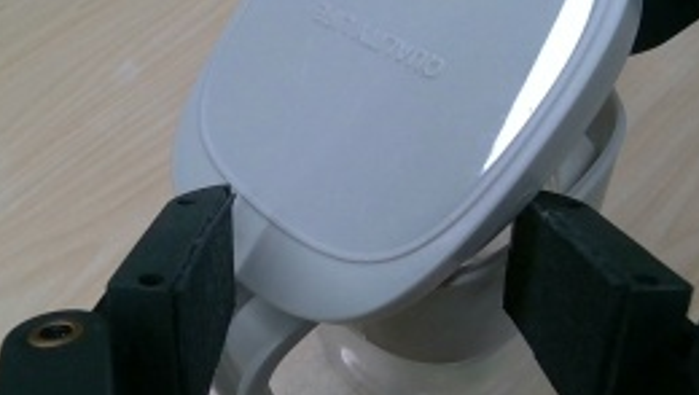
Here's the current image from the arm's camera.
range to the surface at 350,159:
99mm
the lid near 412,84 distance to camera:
100mm
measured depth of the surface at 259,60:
119mm
